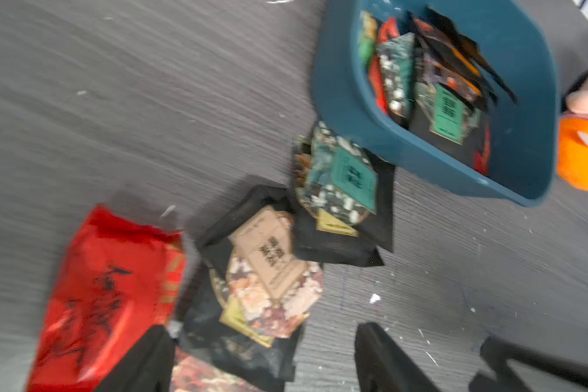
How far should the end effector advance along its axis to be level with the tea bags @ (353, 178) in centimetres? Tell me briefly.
Approx. 13.8 centimetres.

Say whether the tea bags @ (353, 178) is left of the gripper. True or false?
false

